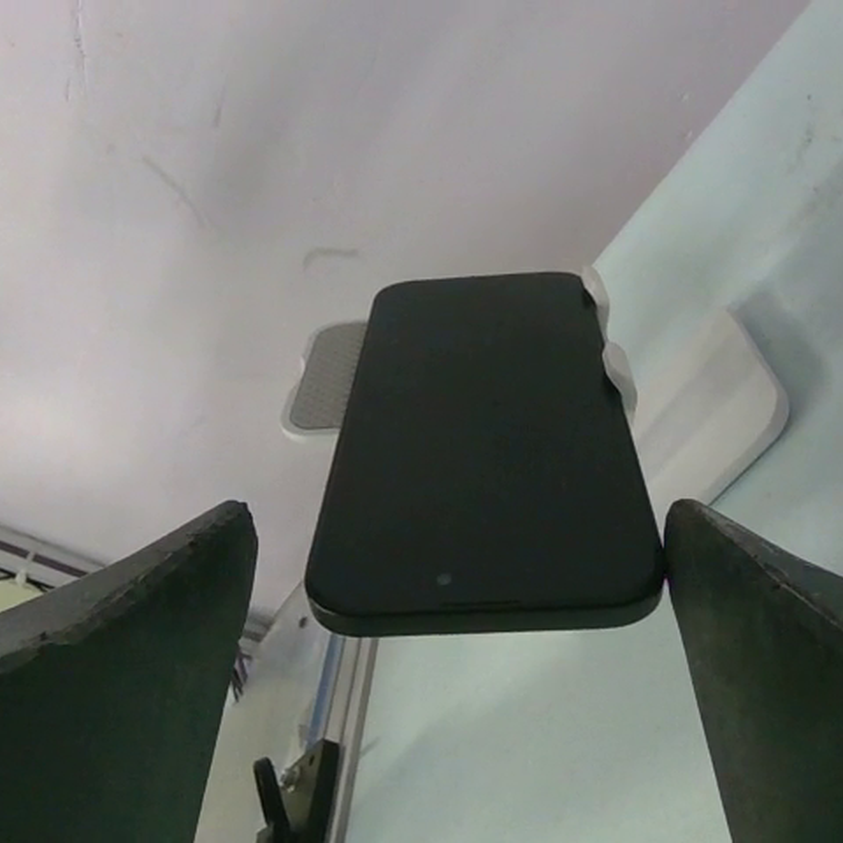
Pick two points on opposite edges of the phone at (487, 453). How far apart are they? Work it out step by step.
Physical size: about 6.7 cm
Edge pixels: (334, 460), (634, 447)
Apparent size = sqrt((634 - 334)^2 + (460 - 447)^2) = 300 px
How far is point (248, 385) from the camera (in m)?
0.54
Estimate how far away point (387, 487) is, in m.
0.16
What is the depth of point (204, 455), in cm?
58.6
